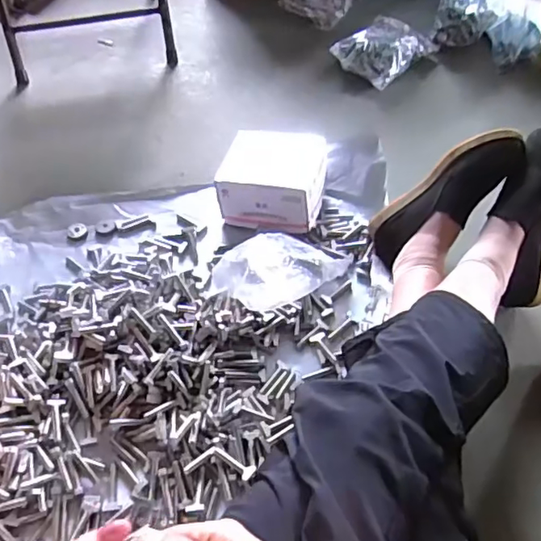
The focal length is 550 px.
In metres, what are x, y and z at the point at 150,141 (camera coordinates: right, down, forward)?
(-0.222, -0.239, 1.030)

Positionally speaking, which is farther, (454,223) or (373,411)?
(454,223)

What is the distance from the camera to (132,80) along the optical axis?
1.140 meters

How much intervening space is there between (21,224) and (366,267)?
1.828 feet

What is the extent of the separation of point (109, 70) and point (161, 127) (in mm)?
227

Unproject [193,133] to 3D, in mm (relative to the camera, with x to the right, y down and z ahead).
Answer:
(-145, -257, 1044)

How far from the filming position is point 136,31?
4.088 feet

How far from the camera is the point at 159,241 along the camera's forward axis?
2.882 feet

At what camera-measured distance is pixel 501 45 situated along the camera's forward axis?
1.141m

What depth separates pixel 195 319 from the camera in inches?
29.43

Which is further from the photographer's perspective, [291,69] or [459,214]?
[291,69]

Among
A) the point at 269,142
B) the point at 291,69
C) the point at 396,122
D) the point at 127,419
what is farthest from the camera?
the point at 291,69

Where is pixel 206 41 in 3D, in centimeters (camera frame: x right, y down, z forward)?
(-14.3, -50.9, 123.6)

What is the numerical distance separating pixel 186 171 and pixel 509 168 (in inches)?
20.64

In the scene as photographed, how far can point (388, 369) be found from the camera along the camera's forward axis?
0.513m

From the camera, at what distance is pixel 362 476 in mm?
414

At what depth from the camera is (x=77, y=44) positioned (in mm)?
1215

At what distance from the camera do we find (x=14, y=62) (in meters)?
1.117

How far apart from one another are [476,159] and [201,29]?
779mm

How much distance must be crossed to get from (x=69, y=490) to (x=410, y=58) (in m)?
0.981

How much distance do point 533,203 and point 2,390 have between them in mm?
720

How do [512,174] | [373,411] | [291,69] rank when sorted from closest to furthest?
[373,411], [512,174], [291,69]

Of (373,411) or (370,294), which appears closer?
(373,411)
